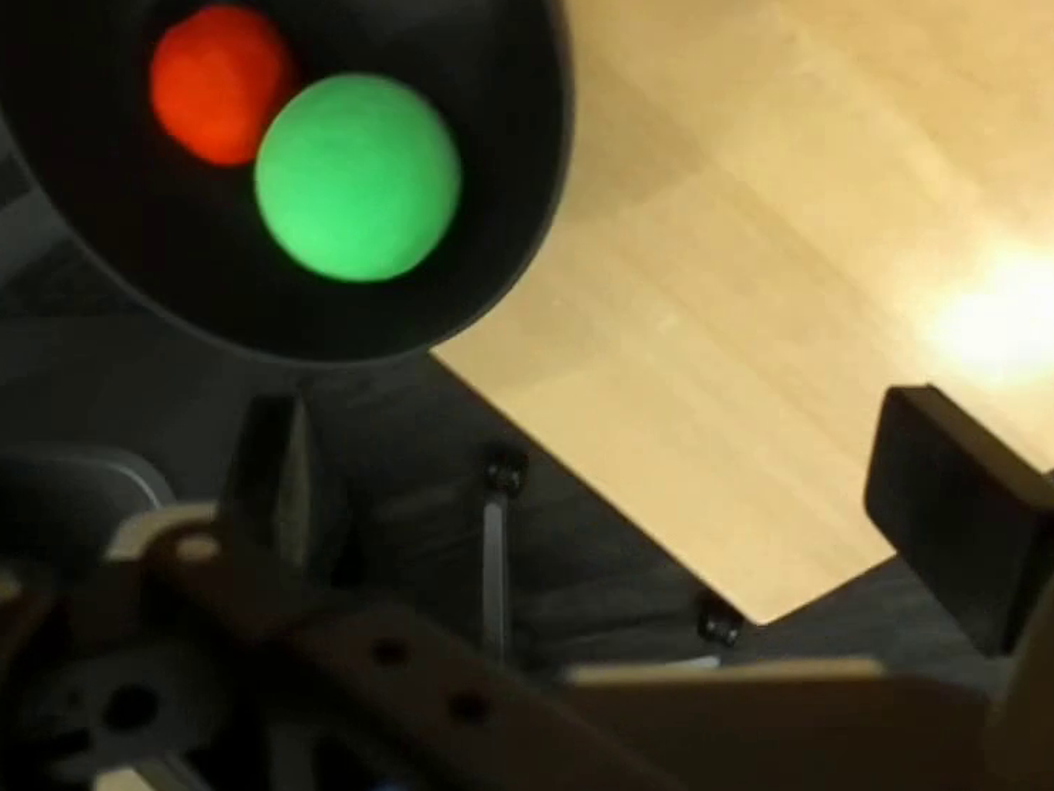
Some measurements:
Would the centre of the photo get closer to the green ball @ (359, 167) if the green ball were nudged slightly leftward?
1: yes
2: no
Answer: 2
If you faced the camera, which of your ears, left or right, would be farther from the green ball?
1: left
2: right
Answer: 1
